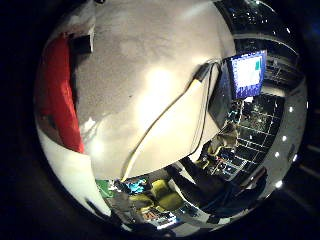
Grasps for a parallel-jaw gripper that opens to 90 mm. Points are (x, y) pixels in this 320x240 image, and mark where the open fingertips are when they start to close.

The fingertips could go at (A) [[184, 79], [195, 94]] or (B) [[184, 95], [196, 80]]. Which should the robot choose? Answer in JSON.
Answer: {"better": "A", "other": "too_narrow"}

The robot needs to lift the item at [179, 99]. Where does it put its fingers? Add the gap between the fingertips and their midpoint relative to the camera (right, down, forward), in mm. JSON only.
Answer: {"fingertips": [[185, 82], [192, 95]], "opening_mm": 36, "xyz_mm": [39, -22, 146]}

